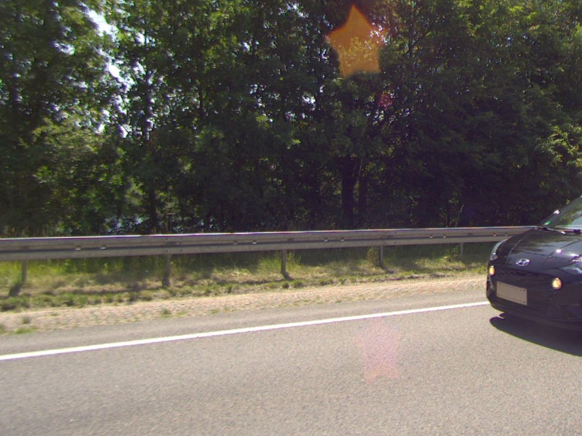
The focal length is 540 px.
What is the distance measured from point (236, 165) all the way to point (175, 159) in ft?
13.4

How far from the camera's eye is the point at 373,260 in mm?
10847

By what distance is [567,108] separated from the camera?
17.4 metres

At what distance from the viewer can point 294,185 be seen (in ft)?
53.9

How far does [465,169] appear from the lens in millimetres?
19226

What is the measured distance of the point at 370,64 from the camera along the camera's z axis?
47.9 ft

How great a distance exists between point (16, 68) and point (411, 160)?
35.0 feet

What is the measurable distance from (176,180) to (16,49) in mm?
5773

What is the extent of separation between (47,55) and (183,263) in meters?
7.30

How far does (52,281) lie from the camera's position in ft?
29.1

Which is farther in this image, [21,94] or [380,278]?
[21,94]

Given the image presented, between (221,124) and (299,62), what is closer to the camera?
(221,124)

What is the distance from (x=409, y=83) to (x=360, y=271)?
8300 millimetres

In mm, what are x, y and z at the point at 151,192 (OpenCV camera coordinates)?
(-3211, -603, 13590)

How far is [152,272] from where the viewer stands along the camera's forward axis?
31.4 ft

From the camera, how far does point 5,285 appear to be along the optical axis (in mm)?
8602

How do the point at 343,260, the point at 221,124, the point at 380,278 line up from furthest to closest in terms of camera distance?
the point at 221,124
the point at 343,260
the point at 380,278

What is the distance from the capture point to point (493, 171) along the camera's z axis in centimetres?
1617

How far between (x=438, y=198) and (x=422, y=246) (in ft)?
12.6

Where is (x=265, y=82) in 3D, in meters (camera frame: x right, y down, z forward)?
(-0.67, -3.52, 14.81)

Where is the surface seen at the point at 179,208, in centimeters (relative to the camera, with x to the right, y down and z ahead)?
(-278, -25, 1467)

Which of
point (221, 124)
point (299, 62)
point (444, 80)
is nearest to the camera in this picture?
point (221, 124)

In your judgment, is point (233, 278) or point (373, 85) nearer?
point (233, 278)
